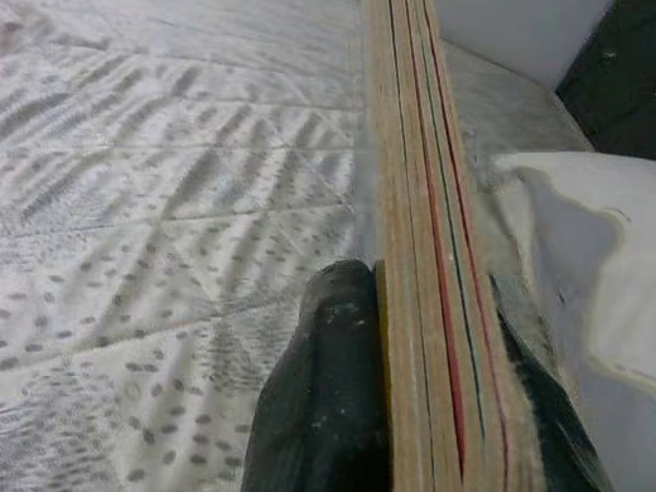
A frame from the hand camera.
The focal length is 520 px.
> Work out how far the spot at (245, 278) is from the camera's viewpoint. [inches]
approx. 15.4 inches
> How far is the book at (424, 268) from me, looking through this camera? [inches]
approx. 2.8 inches
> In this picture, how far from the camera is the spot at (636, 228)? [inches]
approx. 17.2 inches
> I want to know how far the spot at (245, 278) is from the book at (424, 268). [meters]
approx. 0.329 meters
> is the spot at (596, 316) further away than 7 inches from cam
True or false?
true
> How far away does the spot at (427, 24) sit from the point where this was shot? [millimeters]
approx. 109 millimeters
